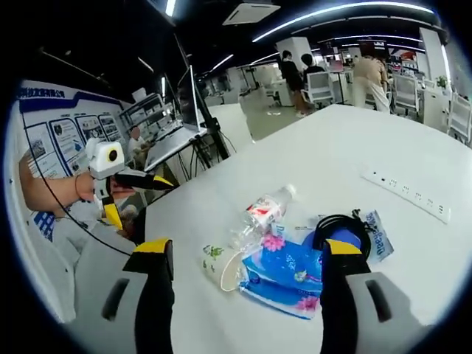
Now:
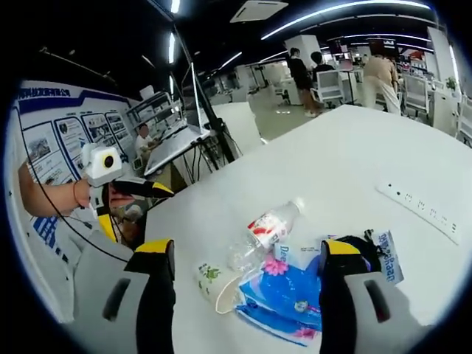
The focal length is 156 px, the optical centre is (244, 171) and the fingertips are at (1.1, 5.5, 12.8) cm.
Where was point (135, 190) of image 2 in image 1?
[136, 183]
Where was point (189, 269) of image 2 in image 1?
[192, 255]
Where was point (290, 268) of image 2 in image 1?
[287, 244]
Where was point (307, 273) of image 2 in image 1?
[303, 248]
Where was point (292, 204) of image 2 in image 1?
[286, 190]
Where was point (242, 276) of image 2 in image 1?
[243, 251]
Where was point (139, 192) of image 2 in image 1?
[140, 184]
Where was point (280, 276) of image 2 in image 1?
[278, 252]
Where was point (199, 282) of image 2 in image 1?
[203, 261]
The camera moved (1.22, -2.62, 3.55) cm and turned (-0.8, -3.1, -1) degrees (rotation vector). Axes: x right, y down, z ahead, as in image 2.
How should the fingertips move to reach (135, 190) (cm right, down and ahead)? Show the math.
Same point in image 1: (136, 183)
Lens distortion: too large to triangulate
Depth by eye ≈ 25.0 cm
Right of the camera ≈ -21.5 cm
Down from the camera ≈ 3.7 cm
Offset = (right, down, depth) - fingertips = (-21.5, 3.7, 25.0) - (1.1, 5.5, 12.8) = (-22.6, -1.8, 12.2) cm
If I closed now, would that point be between the fingertips? no
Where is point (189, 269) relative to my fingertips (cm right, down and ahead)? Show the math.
Same point in image 1: (192, 255)
Lens distortion: too large to triangulate
Depth by eye ≈ 26.1 cm
Right of the camera ≈ -11.5 cm
Down from the camera ≈ 20.3 cm
Offset = (right, down, depth) - fingertips = (-11.5, 20.3, 26.1) - (1.1, 5.5, 12.8) = (-12.6, 14.8, 13.3) cm
If I closed now, would that point be between the fingertips? no
